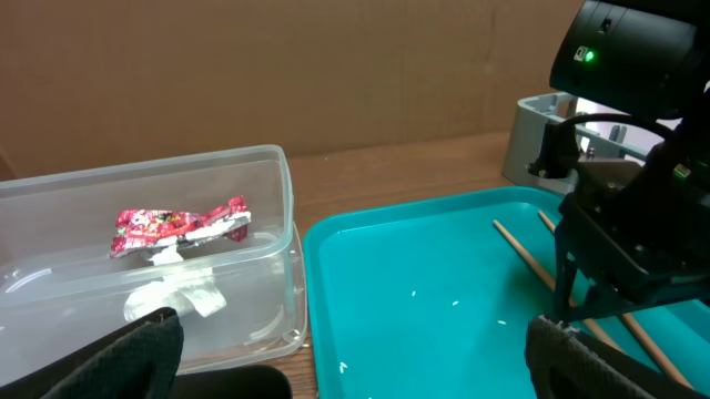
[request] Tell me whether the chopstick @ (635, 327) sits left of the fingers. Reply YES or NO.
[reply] NO
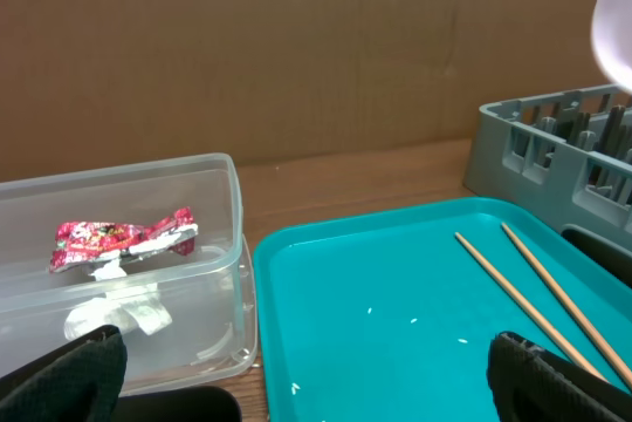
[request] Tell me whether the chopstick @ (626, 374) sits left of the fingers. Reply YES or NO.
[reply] NO
